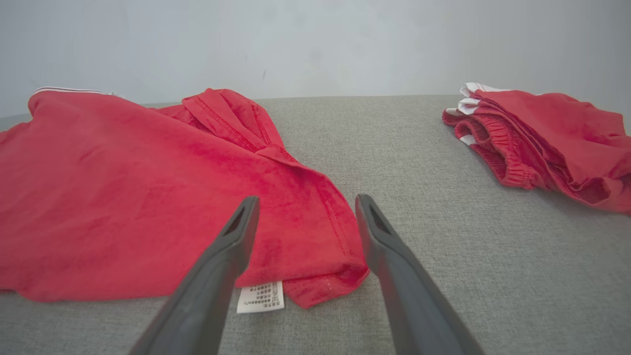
<question>At a 3 centimeters opening, is the white label located at column 262, row 299 too wide for the gripper fingers?</question>
<answer>nope</answer>
<question>Compared to the garment located at column 130, row 176, does the white label located at column 262, row 299 lie to the left or the right in this wrist-camera image?</question>
<answer>right</answer>
<question>On the screen, to get to the garment located at column 130, row 176, which vertical direction does the white label located at column 262, row 299 need to take?</question>
<answer>up</answer>
